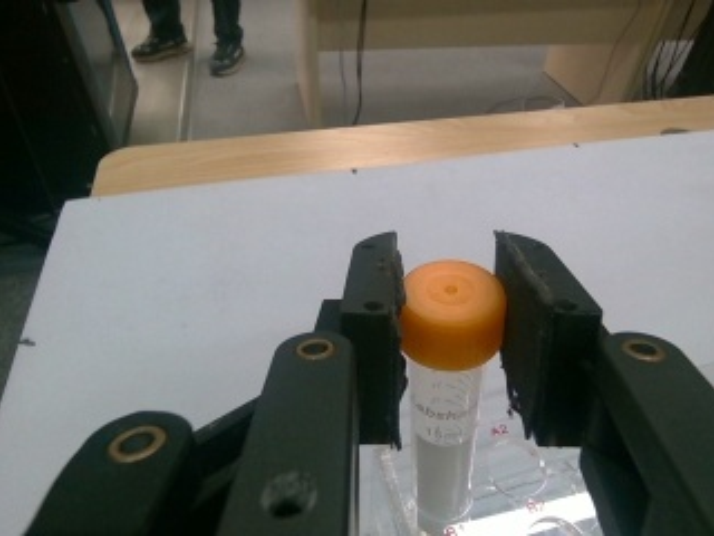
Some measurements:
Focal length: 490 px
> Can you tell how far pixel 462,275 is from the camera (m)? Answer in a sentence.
Pixel 462,275 sits 0.10 m from the camera.
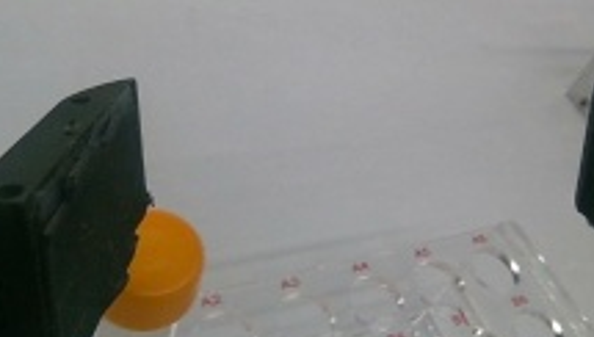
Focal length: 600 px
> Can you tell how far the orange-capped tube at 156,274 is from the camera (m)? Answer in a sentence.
The orange-capped tube at 156,274 sits 0.11 m from the camera.
